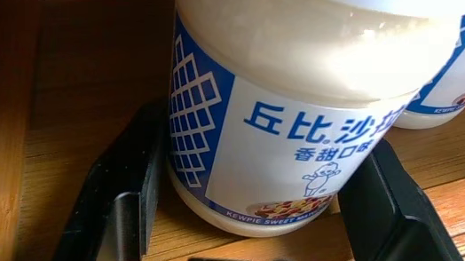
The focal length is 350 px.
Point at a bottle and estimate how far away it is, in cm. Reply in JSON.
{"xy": [319, 13], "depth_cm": 5.3}
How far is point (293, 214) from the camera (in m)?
0.088
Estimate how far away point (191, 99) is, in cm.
7.4
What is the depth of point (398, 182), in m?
0.080
